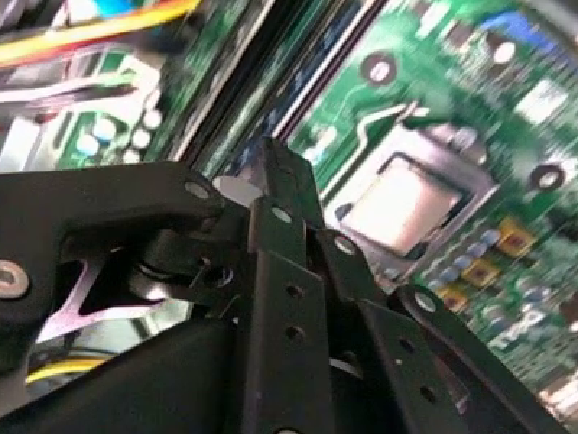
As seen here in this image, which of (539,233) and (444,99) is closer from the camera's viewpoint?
(444,99)

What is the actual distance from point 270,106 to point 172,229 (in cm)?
9.2

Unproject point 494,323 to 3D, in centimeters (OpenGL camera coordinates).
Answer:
(8.6, -4.5, -25.1)

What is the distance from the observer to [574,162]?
21.1 cm

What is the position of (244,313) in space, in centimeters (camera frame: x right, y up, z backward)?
(-0.7, -1.5, -8.9)

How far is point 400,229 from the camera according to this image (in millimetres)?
221

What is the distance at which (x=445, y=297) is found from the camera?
0.24 m

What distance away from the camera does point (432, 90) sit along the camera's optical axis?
195mm

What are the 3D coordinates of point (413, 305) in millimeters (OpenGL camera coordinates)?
(26, -19, -124)

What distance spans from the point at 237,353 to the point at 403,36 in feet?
0.45

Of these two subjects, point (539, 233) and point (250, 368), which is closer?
point (250, 368)

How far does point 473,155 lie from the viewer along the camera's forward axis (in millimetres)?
207

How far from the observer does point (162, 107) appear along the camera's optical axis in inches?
7.61

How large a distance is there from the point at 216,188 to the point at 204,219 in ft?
0.04

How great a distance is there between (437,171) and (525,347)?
0.11 meters

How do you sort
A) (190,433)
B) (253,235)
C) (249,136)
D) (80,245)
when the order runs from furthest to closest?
1. (249,136)
2. (253,235)
3. (80,245)
4. (190,433)

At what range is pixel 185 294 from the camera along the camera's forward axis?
0.375ft

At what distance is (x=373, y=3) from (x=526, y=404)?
12.1 cm

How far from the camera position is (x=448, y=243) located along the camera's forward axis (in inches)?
8.88

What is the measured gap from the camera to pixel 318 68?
0.620ft

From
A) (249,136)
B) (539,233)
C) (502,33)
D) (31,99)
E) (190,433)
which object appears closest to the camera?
(190,433)

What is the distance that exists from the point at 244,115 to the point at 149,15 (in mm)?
61
